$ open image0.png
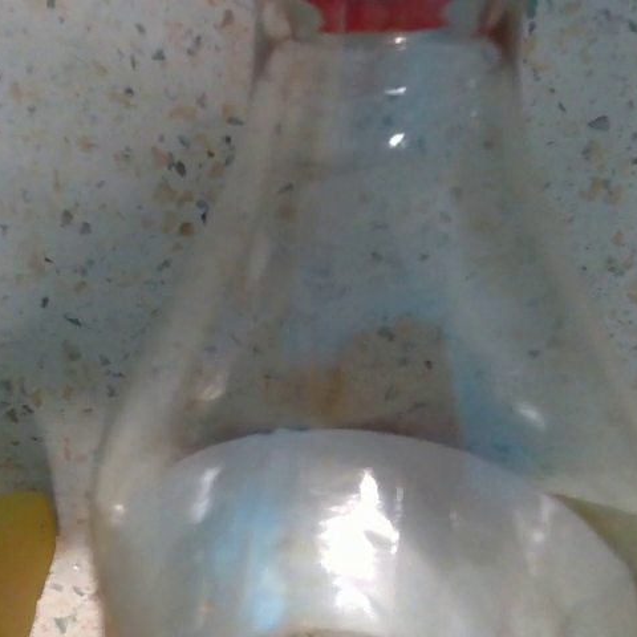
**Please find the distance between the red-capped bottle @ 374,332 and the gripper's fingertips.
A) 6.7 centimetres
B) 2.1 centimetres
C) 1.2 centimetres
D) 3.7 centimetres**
D

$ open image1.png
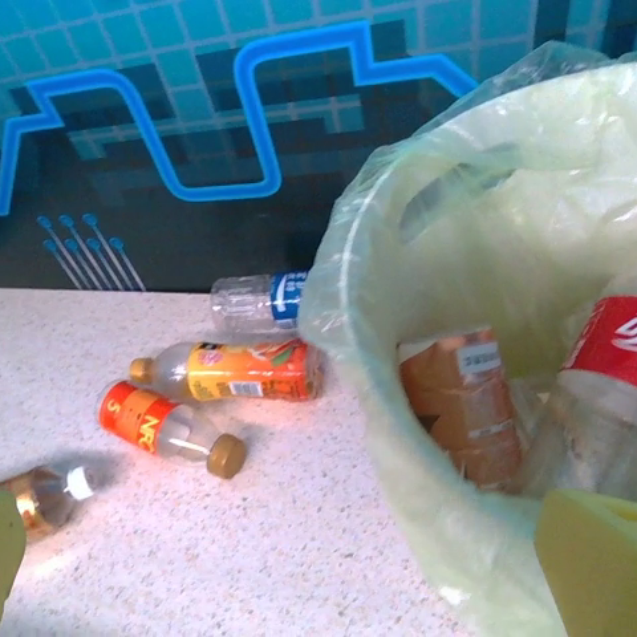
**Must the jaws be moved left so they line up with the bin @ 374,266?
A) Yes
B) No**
B

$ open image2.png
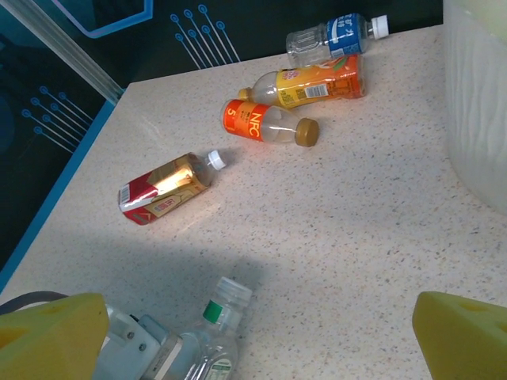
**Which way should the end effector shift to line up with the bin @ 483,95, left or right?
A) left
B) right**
B

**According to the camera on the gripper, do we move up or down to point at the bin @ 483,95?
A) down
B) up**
B

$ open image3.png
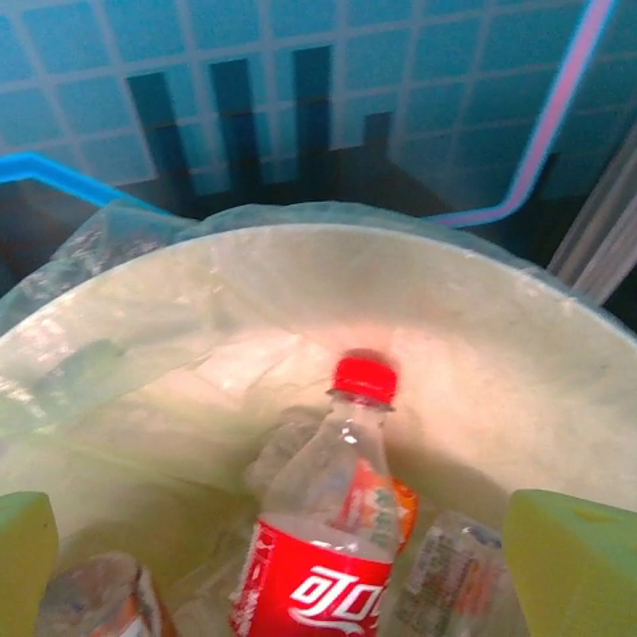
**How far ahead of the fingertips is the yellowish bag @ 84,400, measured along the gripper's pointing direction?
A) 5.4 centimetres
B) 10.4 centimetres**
B

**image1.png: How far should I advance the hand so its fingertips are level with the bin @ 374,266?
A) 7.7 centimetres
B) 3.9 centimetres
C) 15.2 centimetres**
C

